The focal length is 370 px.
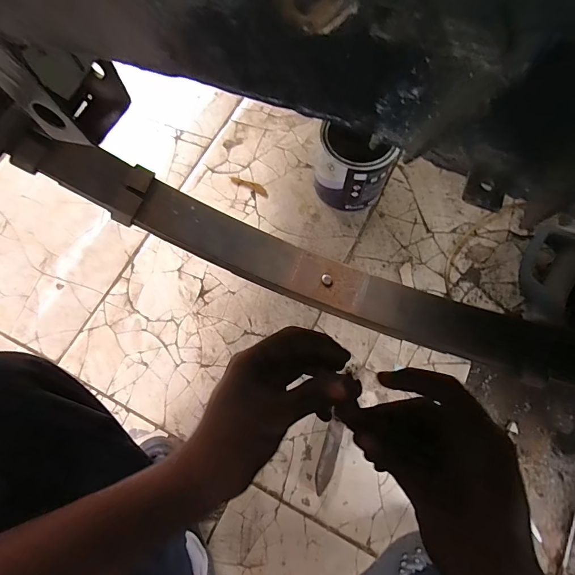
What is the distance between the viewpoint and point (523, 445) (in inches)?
25.59

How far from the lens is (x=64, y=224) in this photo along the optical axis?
2.518ft

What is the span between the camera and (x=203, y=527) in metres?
0.602

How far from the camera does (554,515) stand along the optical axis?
24.08 inches

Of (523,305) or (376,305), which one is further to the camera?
(523,305)

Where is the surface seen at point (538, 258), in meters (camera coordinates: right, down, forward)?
(0.494, -0.056, 0.723)

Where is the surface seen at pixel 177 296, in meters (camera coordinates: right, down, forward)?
(-0.219, 0.019, 0.735)

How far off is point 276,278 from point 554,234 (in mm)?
547

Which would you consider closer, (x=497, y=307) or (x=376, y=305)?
(x=376, y=305)

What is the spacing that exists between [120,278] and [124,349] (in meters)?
0.146

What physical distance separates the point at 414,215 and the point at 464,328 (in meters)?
0.375

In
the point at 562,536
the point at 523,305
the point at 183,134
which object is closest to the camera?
the point at 562,536

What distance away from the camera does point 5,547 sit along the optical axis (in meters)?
0.248

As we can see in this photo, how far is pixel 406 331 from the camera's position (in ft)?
1.609

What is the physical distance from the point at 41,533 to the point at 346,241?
644 mm

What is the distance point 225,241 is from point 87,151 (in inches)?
7.37

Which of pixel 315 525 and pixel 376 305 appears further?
pixel 315 525

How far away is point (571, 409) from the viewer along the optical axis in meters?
0.651

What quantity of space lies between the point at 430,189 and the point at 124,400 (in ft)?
2.428

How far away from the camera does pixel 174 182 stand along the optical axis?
794 millimetres

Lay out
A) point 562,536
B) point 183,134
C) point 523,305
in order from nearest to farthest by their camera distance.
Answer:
point 562,536, point 523,305, point 183,134

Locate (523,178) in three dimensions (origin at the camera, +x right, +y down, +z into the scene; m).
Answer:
(0.119, -0.055, 0.186)

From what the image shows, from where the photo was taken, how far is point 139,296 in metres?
0.737
